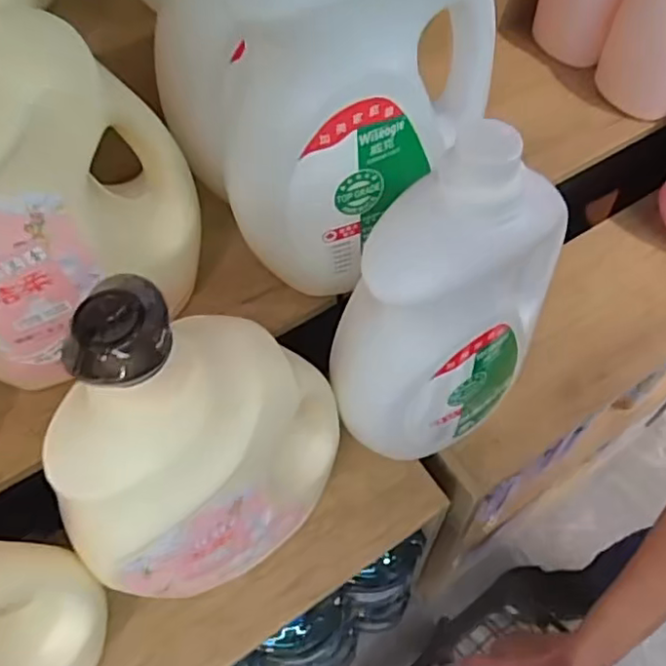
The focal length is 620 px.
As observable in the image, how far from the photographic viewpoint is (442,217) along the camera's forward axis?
415 millimetres

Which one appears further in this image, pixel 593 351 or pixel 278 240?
pixel 593 351

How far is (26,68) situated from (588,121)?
0.594 meters

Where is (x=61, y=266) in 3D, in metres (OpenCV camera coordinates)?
(-0.192, -0.047, 0.468)

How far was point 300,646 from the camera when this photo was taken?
69.7 centimetres

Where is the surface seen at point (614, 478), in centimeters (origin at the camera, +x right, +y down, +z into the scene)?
(59.1, 30.3, 124.4)

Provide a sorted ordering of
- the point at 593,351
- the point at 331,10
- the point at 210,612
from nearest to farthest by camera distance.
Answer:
the point at 331,10 < the point at 210,612 < the point at 593,351

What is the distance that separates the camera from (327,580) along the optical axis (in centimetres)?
59.4

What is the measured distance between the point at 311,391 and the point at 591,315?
40.9cm

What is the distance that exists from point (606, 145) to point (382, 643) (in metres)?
0.938

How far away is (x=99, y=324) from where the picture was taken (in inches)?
13.32

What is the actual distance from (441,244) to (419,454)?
10.88 inches

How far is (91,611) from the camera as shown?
19.63 inches

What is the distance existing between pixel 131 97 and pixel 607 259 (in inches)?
23.60

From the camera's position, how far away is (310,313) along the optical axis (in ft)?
1.998

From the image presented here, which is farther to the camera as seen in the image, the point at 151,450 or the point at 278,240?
the point at 278,240

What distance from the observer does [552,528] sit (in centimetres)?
123.8

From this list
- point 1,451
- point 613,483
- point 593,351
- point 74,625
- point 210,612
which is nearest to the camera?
point 74,625

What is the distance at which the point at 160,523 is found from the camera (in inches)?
16.25

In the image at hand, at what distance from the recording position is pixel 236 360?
41.5 centimetres

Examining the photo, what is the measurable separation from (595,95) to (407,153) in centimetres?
40.3

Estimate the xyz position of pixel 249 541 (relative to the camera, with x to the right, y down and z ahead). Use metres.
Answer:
(-0.068, 0.176, 0.530)

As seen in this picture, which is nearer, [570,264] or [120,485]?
[120,485]
